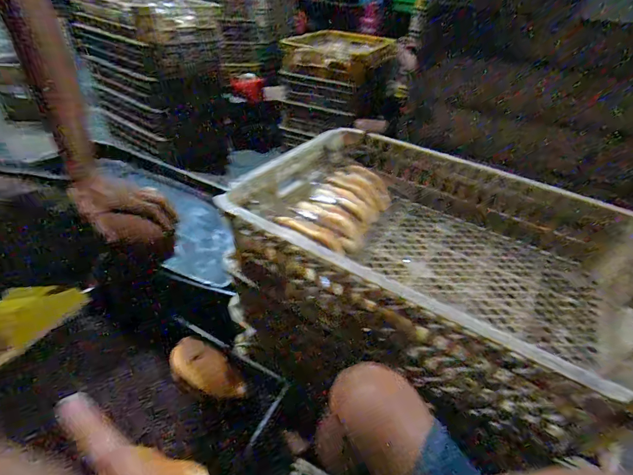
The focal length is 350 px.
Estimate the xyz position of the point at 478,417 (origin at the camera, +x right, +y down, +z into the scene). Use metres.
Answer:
(0.200, 0.222, 0.437)

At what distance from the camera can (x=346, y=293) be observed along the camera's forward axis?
18.77 inches

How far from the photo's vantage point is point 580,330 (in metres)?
0.536

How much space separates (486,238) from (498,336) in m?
0.368

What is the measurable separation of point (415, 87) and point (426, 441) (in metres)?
0.991

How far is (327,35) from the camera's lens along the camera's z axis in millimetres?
1492

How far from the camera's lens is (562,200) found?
616 millimetres

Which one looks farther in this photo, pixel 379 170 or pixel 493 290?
pixel 379 170

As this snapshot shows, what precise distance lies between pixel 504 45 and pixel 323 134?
38.2 cm

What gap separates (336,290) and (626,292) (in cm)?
41.4

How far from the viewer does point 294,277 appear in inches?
20.67

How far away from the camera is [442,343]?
42.1 cm

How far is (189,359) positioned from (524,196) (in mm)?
659

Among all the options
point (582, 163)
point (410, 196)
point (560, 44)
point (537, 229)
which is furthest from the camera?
point (410, 196)

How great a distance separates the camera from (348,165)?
2.563 feet

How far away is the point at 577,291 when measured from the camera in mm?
591

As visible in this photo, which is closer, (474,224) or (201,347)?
(201,347)

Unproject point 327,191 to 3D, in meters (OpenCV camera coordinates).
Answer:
(0.023, -0.091, 0.699)

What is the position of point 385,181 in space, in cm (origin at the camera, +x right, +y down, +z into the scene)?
(15.4, -12.6, 79.3)

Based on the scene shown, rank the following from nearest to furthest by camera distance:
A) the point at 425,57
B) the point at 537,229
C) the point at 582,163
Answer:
the point at 582,163
the point at 537,229
the point at 425,57

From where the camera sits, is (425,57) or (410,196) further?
(425,57)

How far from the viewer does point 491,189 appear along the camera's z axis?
2.314 feet

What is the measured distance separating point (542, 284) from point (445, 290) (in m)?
0.169
